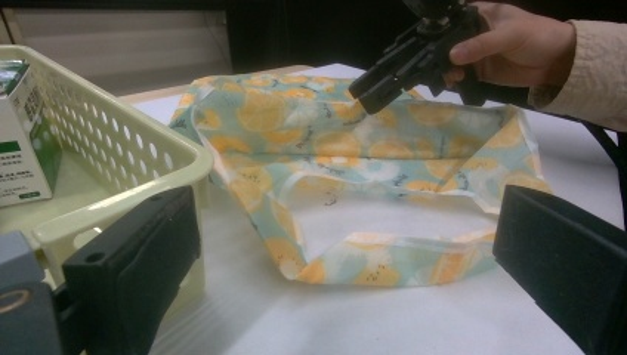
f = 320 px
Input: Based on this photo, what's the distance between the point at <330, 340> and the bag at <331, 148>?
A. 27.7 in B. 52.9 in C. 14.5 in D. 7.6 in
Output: D
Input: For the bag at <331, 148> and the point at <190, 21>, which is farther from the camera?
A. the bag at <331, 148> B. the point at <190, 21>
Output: B
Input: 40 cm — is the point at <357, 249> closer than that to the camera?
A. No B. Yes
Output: B
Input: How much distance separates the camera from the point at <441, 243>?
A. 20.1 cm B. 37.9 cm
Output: A
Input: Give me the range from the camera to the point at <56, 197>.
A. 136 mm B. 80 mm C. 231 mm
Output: C
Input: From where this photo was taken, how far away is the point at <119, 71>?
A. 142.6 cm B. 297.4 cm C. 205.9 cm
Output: A
